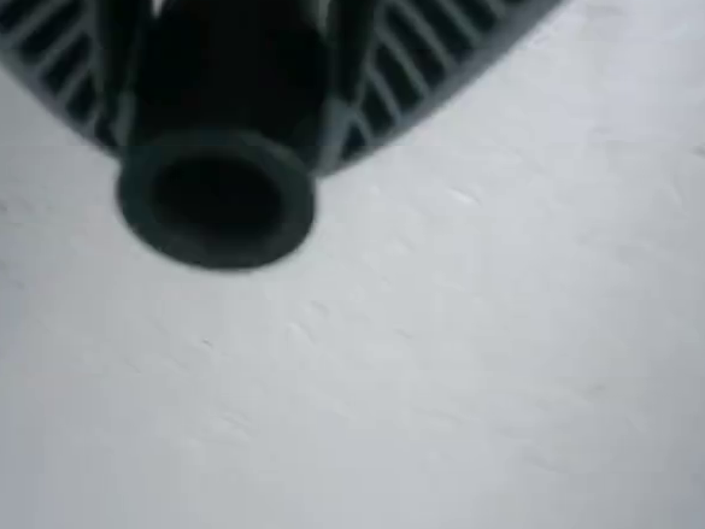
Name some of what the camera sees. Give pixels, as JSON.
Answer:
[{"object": "black sleeve", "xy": [217, 198]}]

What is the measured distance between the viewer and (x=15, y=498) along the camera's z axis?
0.27m

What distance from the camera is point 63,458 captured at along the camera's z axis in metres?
0.27

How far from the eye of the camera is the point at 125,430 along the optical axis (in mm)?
268

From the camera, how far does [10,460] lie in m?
0.27

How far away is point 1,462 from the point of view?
0.27m

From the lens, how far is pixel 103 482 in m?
0.26
